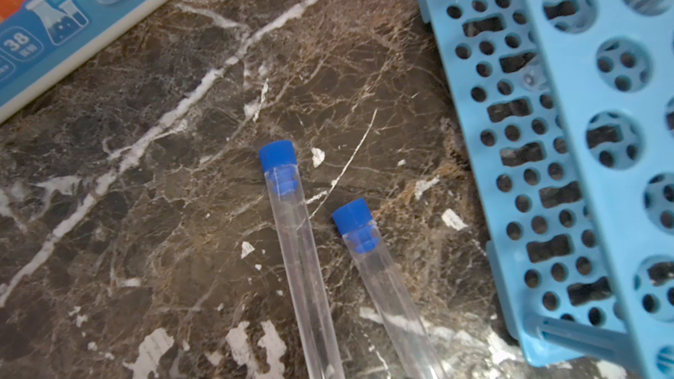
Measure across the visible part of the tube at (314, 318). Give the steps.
Real span: about 1.5 cm
Endpoints: (298, 323), (331, 315)
Span in the image = sqrt((331 - 298)^2 + (323 - 315)^2) = 34 px
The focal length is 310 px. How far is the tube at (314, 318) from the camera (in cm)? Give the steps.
Depth = focal length * real span / span in the image = 310 * 1.5 / 34 = 13.7 cm
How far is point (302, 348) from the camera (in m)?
0.136
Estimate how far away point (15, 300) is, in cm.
14.0
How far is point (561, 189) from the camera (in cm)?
13.8
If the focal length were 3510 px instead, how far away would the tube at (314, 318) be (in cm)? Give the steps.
Depth = focal length * real span / span in the image = 3510 * 1.5 / 34 = 154.9 cm
